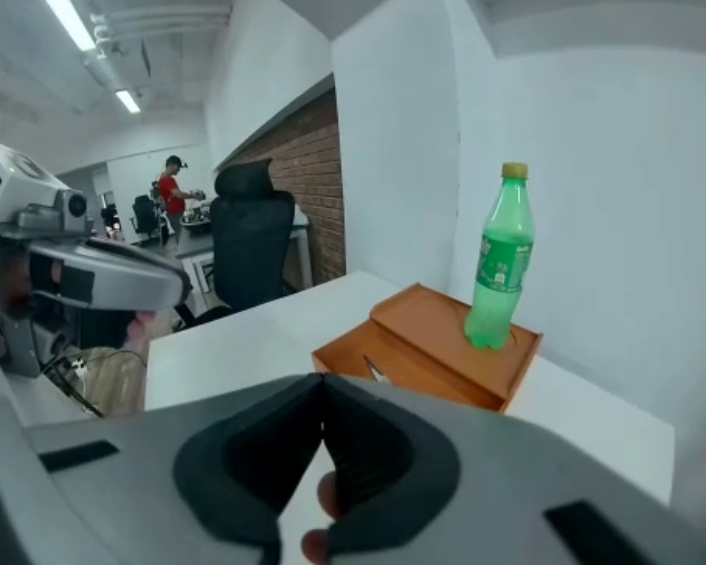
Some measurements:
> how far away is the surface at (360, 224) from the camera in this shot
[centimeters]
approx. 68.4 cm
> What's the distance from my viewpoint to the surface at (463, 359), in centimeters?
approx. 29.6 cm
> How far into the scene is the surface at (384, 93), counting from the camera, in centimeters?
approx. 44.8 cm
